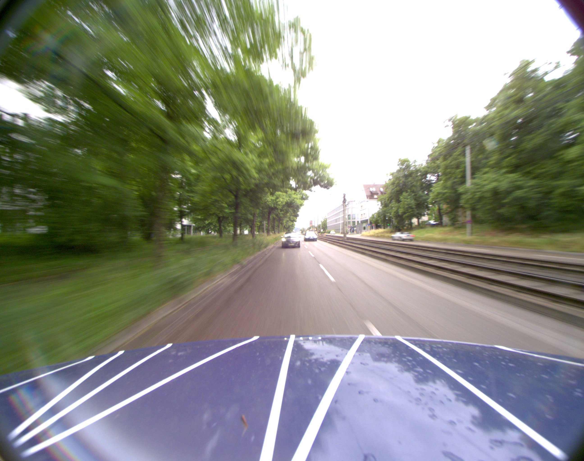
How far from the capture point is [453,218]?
28.1 m

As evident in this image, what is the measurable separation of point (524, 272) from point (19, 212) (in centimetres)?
2128

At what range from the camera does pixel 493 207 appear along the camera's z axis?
68.3ft

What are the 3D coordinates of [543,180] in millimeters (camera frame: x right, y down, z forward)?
(21099, -4437, 17295)

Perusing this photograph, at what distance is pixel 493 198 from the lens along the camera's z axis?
18579mm

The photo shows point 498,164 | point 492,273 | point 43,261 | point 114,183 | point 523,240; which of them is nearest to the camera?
point 114,183

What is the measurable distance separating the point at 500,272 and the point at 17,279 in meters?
16.2

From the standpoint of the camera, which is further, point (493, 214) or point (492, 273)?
point (493, 214)

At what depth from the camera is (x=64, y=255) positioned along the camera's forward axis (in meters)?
10.1

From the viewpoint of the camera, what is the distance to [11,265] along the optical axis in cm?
759

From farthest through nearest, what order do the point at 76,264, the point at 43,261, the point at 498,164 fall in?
the point at 498,164 → the point at 43,261 → the point at 76,264

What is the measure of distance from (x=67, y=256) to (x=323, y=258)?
13.1 meters

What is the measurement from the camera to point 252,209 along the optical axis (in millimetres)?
12905

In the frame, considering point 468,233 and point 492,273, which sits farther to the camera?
point 468,233

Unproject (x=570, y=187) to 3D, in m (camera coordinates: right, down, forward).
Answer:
(20.38, -3.34, 15.06)

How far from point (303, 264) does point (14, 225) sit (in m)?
13.6

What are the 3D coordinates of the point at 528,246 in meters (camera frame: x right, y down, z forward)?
(18.32, 1.04, 15.96)

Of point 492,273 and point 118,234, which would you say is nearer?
point 492,273

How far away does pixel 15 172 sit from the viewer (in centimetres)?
866

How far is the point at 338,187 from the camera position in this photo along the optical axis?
41.0 ft

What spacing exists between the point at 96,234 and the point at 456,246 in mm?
28532

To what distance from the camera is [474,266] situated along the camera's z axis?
346 inches

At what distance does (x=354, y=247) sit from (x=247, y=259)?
416 inches
